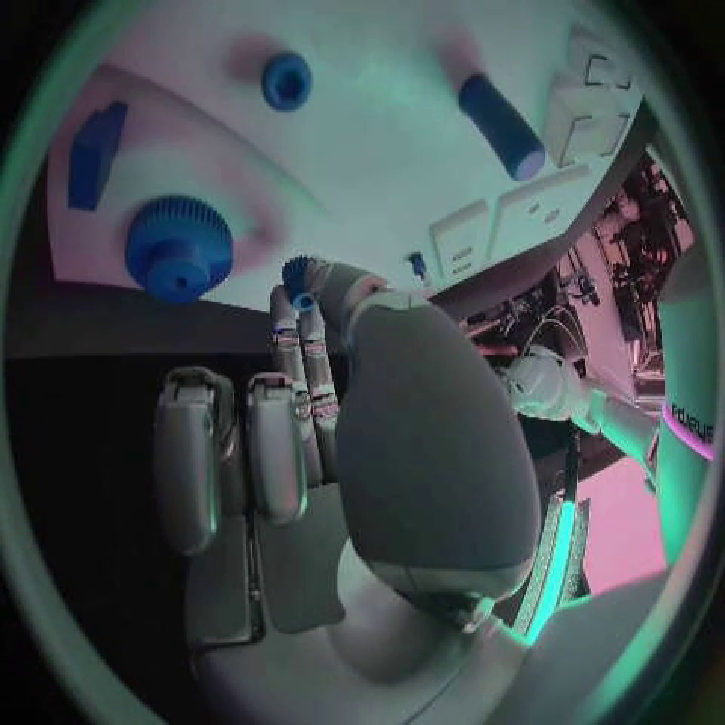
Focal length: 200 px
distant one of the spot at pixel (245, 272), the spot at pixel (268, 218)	spot at pixel (245, 272)
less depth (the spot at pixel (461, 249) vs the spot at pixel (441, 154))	spot at pixel (441, 154)
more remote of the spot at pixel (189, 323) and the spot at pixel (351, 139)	spot at pixel (189, 323)
